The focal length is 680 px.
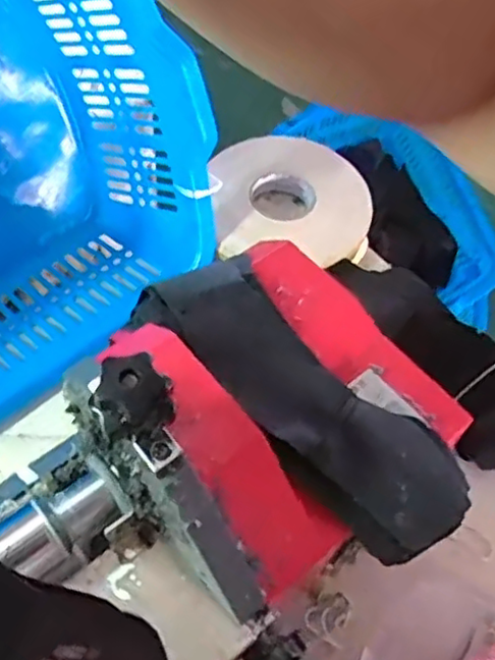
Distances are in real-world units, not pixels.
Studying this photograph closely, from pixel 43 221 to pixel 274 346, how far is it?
1.460 feet

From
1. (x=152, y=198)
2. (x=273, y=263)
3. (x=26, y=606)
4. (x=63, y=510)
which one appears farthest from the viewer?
(x=152, y=198)

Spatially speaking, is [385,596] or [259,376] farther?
[385,596]

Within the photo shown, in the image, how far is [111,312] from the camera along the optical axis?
0.746 meters

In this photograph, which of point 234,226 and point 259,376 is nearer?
point 259,376

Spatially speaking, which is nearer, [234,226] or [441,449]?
[441,449]

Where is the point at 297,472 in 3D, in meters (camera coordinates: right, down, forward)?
(0.034, 0.095, 0.465)

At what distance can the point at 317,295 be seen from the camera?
547mm

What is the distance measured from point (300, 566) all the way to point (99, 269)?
0.469 meters

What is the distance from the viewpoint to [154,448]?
15.28 inches

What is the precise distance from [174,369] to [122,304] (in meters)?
0.321

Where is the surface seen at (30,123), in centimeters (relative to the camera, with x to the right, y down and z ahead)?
(-24.8, -23.5, 76.0)

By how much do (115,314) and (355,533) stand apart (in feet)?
1.268

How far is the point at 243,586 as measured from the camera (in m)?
0.420

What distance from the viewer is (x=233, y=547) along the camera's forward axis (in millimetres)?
419

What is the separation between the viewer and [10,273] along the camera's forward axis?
0.820 meters

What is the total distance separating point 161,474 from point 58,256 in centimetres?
52.8

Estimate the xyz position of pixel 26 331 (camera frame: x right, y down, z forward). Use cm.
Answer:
(-24.1, 0.2, 73.8)

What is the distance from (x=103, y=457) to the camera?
432mm

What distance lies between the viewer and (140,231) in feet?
2.674

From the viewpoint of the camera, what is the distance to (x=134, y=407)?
363 millimetres

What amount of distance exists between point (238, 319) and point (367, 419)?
0.391 feet

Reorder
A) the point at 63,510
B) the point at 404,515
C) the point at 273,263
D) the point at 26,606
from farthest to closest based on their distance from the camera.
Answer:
the point at 273,263
the point at 404,515
the point at 63,510
the point at 26,606
